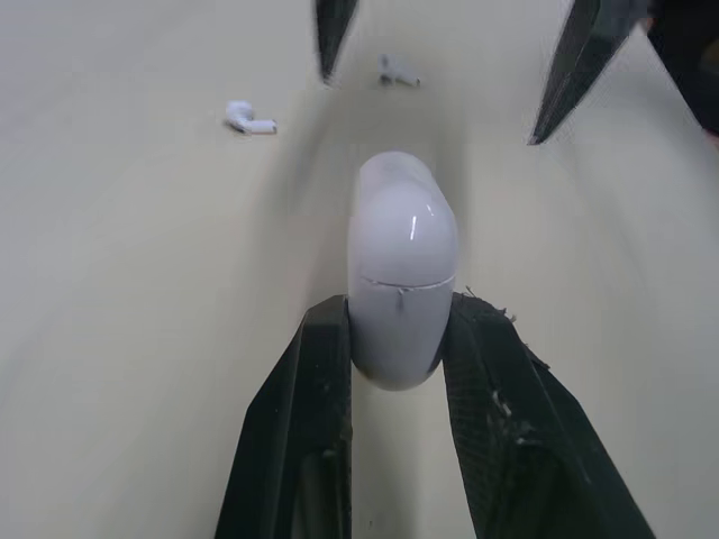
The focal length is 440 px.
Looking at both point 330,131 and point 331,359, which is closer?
point 331,359

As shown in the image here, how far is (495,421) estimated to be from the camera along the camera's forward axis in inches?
2.47

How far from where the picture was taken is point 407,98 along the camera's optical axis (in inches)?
11.00

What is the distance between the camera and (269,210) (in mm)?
204

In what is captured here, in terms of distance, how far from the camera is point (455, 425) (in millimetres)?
77

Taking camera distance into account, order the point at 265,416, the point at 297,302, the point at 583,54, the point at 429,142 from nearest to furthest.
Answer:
the point at 265,416 < the point at 583,54 < the point at 297,302 < the point at 429,142

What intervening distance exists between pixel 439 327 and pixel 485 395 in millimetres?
17

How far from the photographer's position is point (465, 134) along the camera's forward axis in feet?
0.836

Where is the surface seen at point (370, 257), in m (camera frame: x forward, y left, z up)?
(0.074, -0.001, 0.002)

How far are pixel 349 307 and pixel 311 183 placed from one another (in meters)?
0.148

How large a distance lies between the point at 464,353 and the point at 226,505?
41mm

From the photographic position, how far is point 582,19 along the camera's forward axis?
11.4 cm

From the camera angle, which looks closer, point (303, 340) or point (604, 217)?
point (303, 340)

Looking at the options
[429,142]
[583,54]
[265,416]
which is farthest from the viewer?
[429,142]

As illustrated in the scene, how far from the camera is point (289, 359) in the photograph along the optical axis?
0.069 metres

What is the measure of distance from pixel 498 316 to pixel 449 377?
1.5 centimetres

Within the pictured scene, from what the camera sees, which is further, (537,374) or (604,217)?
(604,217)

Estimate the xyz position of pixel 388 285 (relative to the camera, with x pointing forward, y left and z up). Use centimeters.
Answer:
(7.4, -0.4, -0.3)

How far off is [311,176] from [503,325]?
0.167 metres

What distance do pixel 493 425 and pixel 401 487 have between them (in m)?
0.062

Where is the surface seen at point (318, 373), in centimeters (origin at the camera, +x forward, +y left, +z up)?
(6.7, 0.6, -1.6)

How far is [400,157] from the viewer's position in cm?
10.2

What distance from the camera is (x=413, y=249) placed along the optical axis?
0.073m
